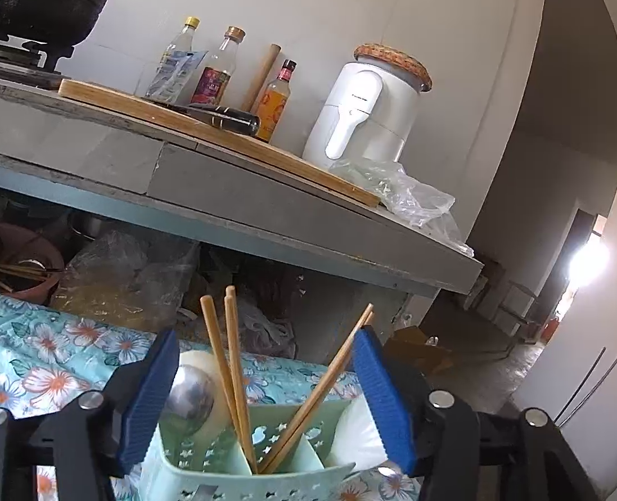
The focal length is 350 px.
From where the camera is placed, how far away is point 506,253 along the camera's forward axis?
4.16 m

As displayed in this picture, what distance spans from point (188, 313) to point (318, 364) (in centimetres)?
27.2

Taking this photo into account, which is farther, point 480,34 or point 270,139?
point 480,34

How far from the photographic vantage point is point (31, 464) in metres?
0.05

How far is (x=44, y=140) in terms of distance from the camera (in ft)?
0.77

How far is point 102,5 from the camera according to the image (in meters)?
0.38

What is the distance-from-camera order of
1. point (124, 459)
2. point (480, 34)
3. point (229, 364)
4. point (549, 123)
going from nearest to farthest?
point (124, 459) → point (229, 364) → point (480, 34) → point (549, 123)

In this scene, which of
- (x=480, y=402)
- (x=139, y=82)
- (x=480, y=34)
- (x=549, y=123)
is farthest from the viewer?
(x=549, y=123)

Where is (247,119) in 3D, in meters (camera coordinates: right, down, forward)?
(-0.054, -0.121, 0.298)

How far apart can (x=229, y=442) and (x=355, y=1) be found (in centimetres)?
109.1

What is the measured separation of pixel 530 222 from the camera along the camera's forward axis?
400.1cm

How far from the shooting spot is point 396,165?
0.69 meters

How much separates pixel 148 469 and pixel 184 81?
26.00 inches

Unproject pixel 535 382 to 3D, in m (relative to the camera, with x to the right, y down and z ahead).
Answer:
(1.622, 0.909, 1.910)

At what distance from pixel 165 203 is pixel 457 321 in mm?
3720

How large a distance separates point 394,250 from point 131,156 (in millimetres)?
361

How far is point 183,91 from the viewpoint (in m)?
0.66

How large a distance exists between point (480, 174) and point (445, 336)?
1887 mm

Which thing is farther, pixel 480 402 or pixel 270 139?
pixel 480 402

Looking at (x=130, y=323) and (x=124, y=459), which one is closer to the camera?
(x=124, y=459)

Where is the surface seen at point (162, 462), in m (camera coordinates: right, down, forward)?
(-0.076, 0.118, 0.152)

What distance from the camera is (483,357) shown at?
2.74 metres

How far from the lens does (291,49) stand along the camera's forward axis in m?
0.82
